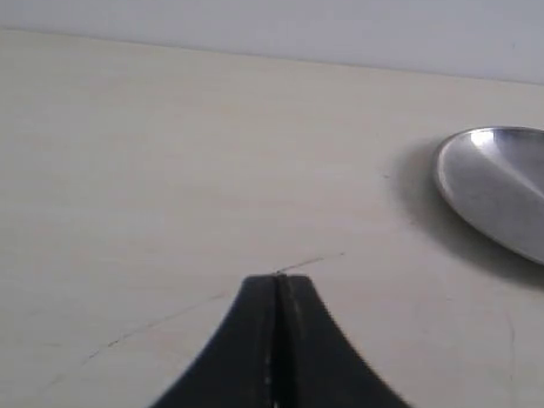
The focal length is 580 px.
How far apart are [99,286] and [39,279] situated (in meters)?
0.037

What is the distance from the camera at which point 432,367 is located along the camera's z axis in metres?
0.335

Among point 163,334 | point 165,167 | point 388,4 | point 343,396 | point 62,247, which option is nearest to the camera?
point 343,396

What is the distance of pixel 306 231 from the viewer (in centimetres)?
42.3

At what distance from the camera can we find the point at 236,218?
42.7cm

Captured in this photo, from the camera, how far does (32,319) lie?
0.340 m

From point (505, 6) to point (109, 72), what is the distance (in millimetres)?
434

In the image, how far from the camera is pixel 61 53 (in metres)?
0.636

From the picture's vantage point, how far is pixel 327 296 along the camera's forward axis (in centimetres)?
37.1

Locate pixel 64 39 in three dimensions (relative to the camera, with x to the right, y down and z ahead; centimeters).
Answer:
(-24.3, -19.2, 66.9)

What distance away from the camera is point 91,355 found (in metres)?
0.323

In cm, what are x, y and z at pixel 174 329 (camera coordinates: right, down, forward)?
(-5.6, 7.2, 34.1)

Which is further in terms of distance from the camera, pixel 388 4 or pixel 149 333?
pixel 388 4

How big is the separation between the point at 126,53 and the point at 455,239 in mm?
424

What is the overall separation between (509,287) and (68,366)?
0.277 meters

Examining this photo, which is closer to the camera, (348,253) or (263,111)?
(348,253)

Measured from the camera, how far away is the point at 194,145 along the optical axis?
1.654 feet

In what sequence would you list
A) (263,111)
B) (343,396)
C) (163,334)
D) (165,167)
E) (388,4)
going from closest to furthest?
(343,396) < (163,334) < (165,167) < (263,111) < (388,4)

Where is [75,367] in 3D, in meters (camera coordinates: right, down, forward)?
(-0.104, 0.086, 0.317)

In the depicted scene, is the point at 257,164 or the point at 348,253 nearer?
the point at 348,253

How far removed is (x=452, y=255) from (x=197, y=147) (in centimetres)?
22.8

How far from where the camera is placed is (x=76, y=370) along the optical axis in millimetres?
315

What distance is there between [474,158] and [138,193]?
0.950ft
